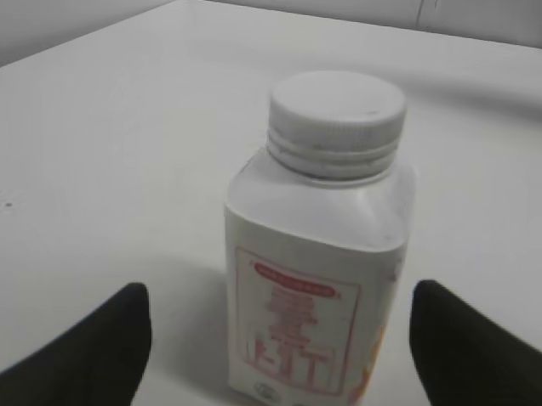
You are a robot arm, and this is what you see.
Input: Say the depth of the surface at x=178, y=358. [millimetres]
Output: 206mm
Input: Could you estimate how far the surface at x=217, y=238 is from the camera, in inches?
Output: 10.6in
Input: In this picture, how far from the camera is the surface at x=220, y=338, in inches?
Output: 8.5in
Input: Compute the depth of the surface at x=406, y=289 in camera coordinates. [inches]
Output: 9.5in
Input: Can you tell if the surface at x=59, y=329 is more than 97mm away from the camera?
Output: Yes
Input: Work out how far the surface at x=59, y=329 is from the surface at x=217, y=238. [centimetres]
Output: 9.9cm
